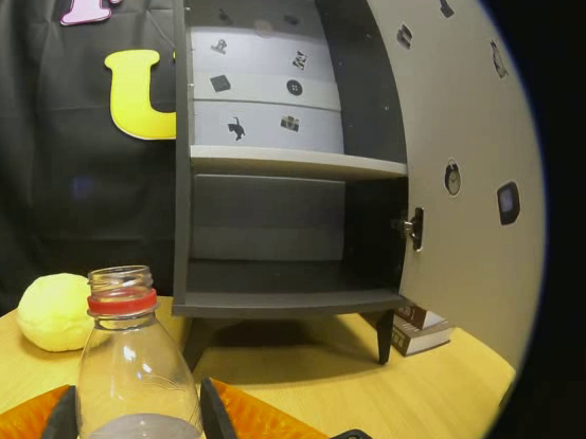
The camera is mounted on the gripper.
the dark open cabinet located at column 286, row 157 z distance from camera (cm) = 43
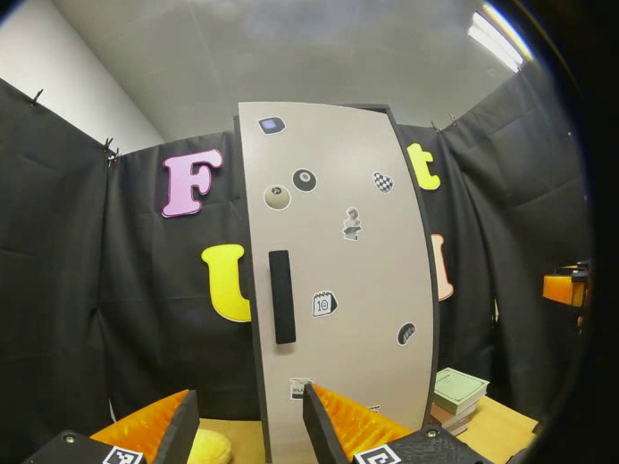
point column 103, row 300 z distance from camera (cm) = 96
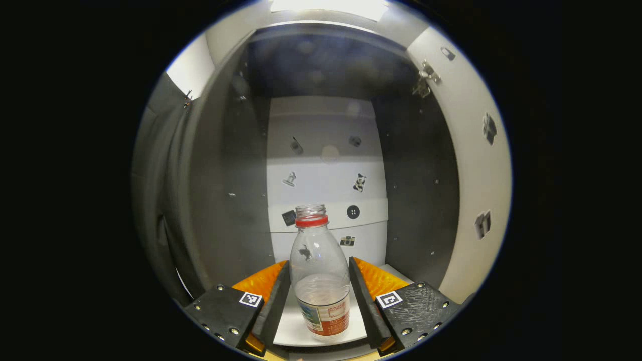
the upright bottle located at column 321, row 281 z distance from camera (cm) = 11
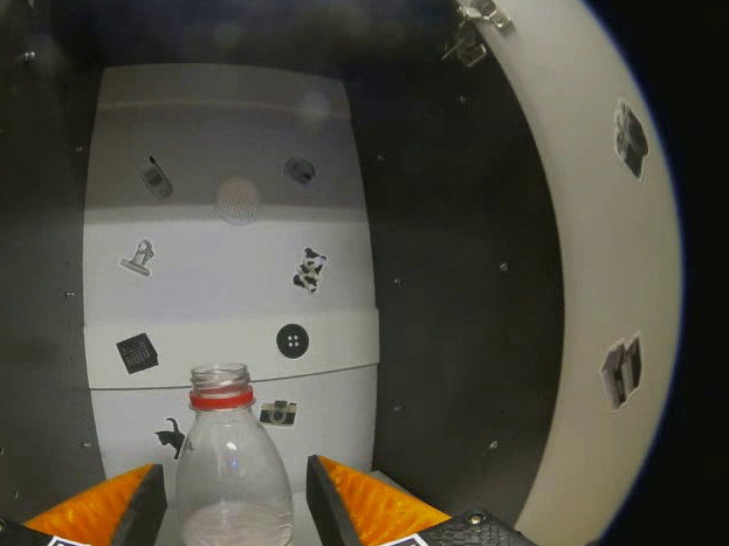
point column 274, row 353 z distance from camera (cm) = 39
